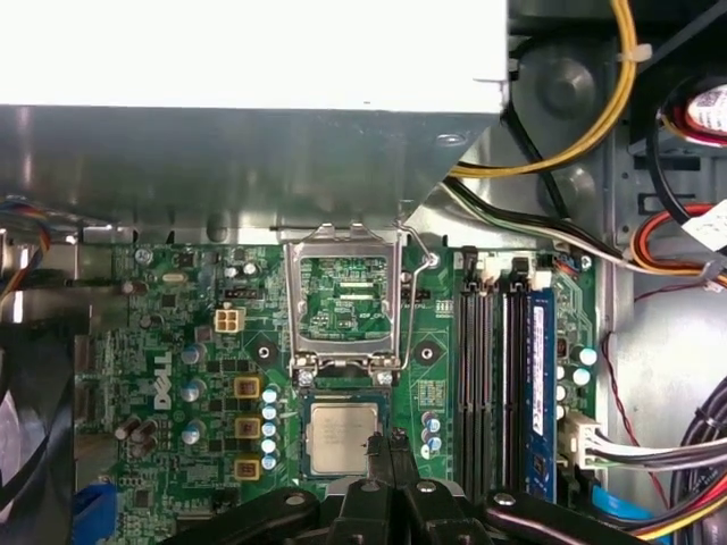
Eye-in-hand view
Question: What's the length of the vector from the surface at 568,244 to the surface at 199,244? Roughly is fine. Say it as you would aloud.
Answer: Seventeen centimetres.

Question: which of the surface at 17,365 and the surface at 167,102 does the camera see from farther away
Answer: The surface at 17,365.

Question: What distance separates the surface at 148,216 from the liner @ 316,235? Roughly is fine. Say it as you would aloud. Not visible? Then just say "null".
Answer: null

